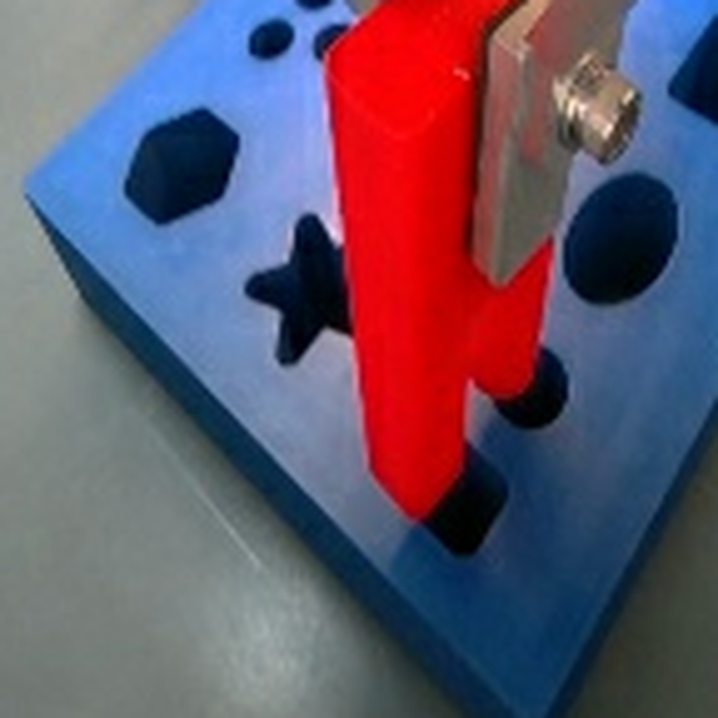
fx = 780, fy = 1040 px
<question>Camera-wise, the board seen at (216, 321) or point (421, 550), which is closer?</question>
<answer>Point (421, 550)</answer>
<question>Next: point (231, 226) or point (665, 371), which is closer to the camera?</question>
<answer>Point (665, 371)</answer>
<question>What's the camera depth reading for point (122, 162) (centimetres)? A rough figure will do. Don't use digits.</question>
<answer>Twenty-nine centimetres</answer>
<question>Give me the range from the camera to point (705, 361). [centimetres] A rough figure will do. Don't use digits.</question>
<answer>Twenty-two centimetres</answer>
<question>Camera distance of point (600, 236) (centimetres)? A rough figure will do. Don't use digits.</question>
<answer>Twenty-seven centimetres</answer>
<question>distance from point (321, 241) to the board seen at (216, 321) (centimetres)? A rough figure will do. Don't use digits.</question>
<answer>Four centimetres</answer>
